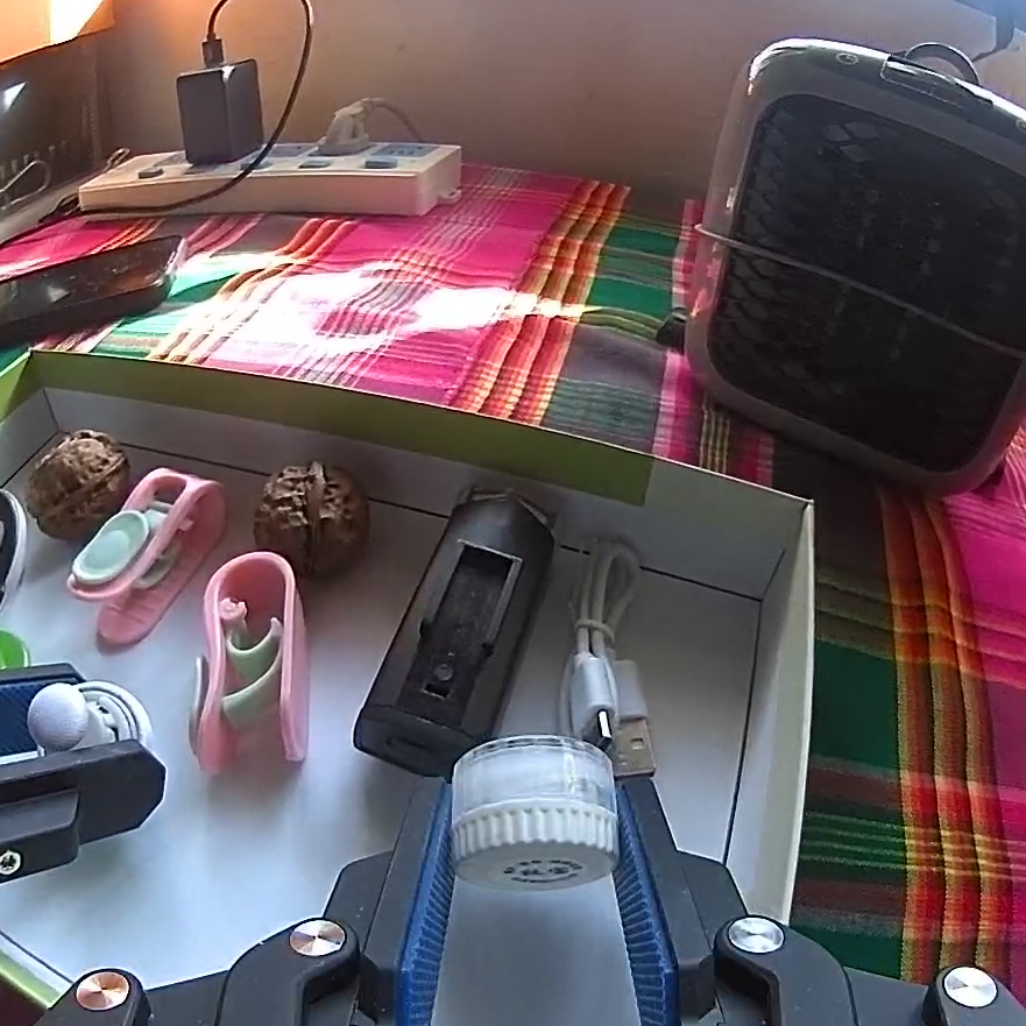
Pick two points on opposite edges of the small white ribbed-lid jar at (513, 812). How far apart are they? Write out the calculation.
Physical size ≈ 2.5 cm
Edges: (452, 812), (615, 812)
Apparent size = 615 − 452 = 163 px
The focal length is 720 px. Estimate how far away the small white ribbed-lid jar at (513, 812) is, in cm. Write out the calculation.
Distance = focal length × physical size / apparent size = 720 × 2.5 / 163 = 11.0 cm
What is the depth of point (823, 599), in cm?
18.2
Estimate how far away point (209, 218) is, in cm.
34.5
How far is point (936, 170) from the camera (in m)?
0.14
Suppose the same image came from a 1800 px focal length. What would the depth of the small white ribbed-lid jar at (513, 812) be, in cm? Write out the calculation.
Distance = focal length × physical size / apparent size = 1800 × 2.5 / 163 = 27.6 cm
